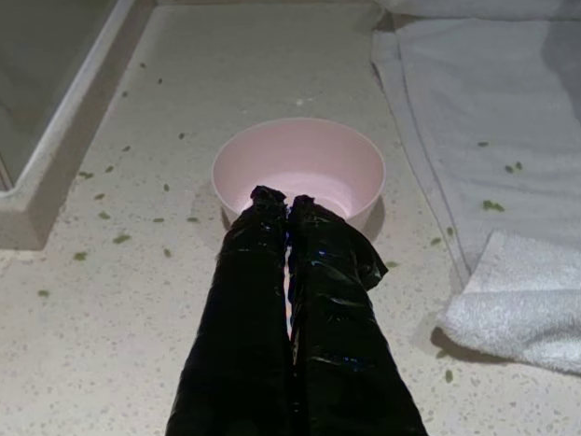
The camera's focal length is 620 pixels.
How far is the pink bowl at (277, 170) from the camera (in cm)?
43.1
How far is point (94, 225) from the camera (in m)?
0.453
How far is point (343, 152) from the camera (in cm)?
44.7
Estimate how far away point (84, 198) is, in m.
0.476
